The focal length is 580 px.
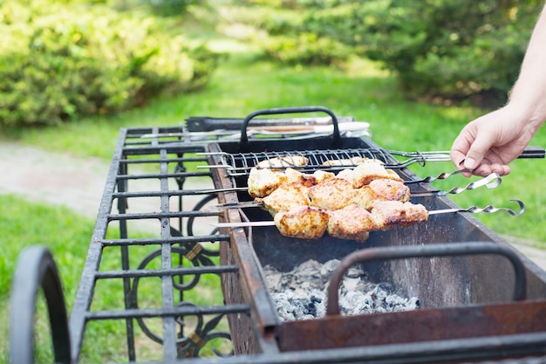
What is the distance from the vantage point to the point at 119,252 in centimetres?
506

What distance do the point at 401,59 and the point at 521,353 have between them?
8289 millimetres

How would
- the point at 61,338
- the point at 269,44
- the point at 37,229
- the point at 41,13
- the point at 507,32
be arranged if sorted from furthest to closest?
the point at 269,44
the point at 41,13
the point at 507,32
the point at 37,229
the point at 61,338

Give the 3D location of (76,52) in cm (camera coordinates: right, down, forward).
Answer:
(-293, -192, 869)

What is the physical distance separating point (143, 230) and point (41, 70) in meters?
4.35

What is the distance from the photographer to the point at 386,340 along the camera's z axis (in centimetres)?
142

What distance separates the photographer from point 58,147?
8000 millimetres

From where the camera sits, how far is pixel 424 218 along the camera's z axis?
209 cm

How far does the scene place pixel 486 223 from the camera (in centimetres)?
523

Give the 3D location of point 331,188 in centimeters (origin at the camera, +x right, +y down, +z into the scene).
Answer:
(23, 2, 231)

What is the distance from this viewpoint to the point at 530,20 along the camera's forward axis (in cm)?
788

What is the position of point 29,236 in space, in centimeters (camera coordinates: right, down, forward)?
(-215, 48, 516)

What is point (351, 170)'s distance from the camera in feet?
8.25

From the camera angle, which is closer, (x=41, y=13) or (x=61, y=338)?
(x=61, y=338)

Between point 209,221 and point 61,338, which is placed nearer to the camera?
point 61,338

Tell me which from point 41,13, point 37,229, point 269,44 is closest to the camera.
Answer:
point 37,229

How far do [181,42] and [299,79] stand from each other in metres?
2.72

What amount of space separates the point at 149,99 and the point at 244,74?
3943 mm

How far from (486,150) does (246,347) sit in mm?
1214

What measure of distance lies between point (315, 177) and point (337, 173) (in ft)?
0.80

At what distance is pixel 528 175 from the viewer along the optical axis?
249 inches

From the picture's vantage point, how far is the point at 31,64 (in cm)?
848

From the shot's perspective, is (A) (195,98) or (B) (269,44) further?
(B) (269,44)
